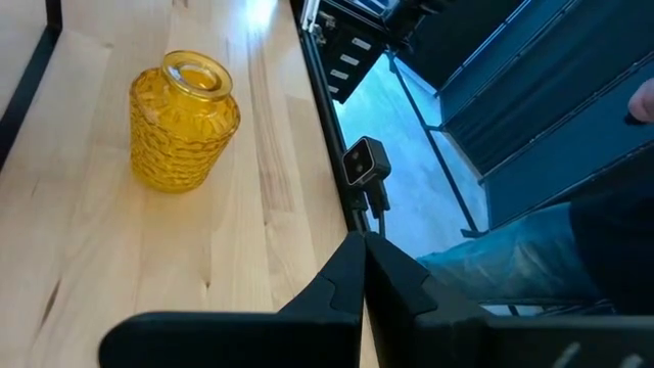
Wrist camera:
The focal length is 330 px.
Give the depth of the amber vase at column 185, row 116 relative to the camera.
A) 35.4 cm B) 21.8 cm
B)
Give the true size of the amber vase at column 185, row 116 along its longest axis.
A) 7.5 cm B) 10.6 cm
B)
Measure the width of the amber vase at column 185, row 116 from the image.
A) 3.5 cm B) 7.2 cm C) 10.4 cm D) 5.0 cm
B)
